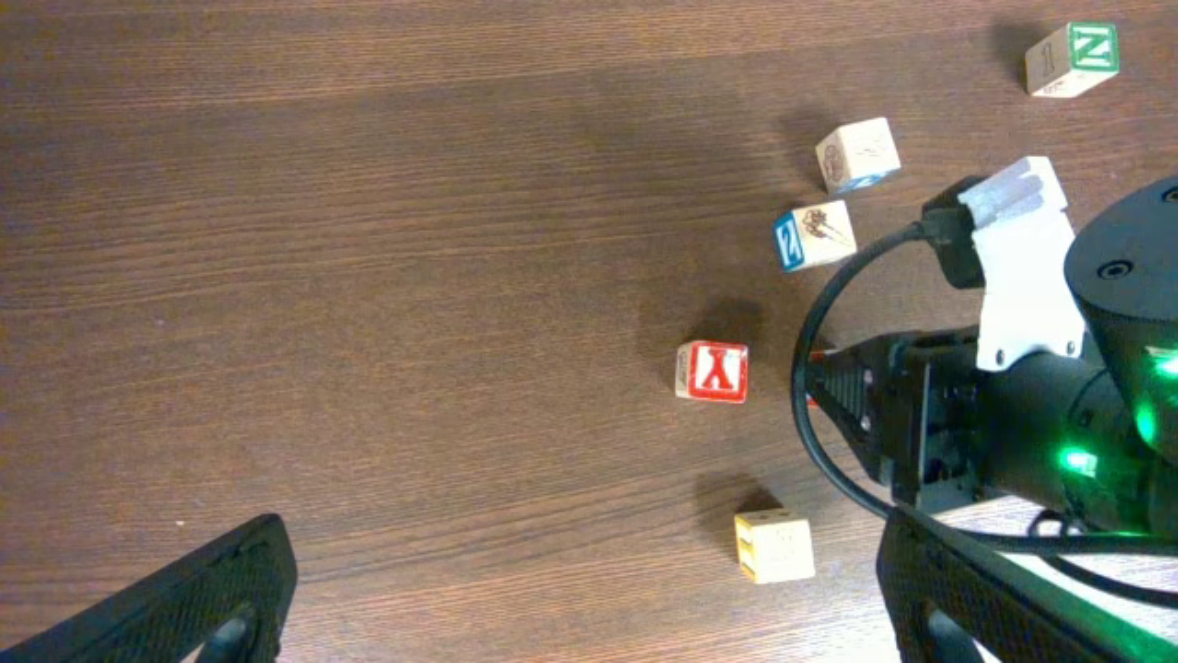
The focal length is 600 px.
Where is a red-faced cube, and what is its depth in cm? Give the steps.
Location: (713, 361)
Endpoints: (678, 368), (746, 374)
Size in pixels = sqrt((746 - 678)^2 + (374 - 368)^2) = 68 px
True size ≈ 3.5 cm
Distance = focal length * true size / size in pixels = 600 * 3.5 / 68 = 30.9 cm
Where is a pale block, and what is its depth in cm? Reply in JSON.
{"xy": [1074, 61], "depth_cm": 34.6}
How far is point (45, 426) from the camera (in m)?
0.31
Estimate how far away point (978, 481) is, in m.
0.23
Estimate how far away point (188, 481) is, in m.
0.32
